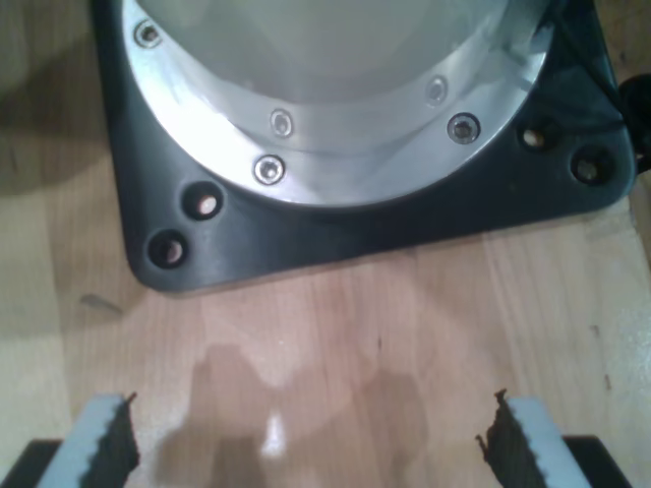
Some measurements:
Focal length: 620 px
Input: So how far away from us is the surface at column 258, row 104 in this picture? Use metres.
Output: 0.152 m
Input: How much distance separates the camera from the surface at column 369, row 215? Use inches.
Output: 6.9 in
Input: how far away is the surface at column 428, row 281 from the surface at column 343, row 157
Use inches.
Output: 1.7 in
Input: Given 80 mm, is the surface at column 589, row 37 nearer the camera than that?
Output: nope
